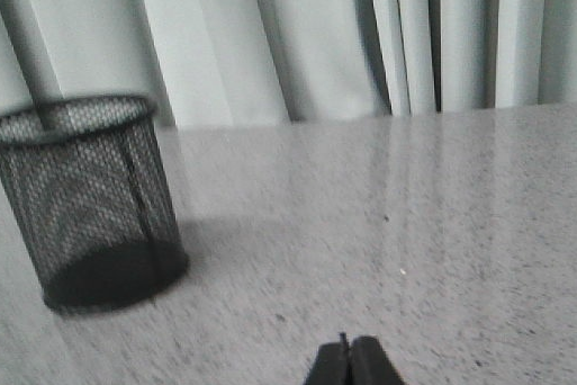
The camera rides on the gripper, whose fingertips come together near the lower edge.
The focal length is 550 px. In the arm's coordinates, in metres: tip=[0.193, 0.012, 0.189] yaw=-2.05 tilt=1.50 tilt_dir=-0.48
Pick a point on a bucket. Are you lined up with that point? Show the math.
Bucket: at (88, 198)
Spot straight below the gripper: below the image
Gap right in the image ≈ -0.127 m
Gap up in the image ≈ 0.163 m
Image right, in the arm's axes = (cos(yaw), sin(yaw)) = (cos(-2.05), sin(-2.05)) = (-0.461, -0.887)
Image up, in the arm's axes = (-sin(yaw), cos(yaw)) = (0.887, -0.461)
Move = gap right × image right + gap up × image up = -0.127 × (-0.461, -0.887) + 0.163 × (0.887, -0.461) = (0.203, 0.038) m
Goal = tip + move = (0.193, 0.012) + (0.203, 0.038) = (0.396, 0.050) m
Length of the move = √(0.203² + 0.038²) = 0.207 m
Lined up (within 0.02 m)? 0.207 ≥ 0.02, so no
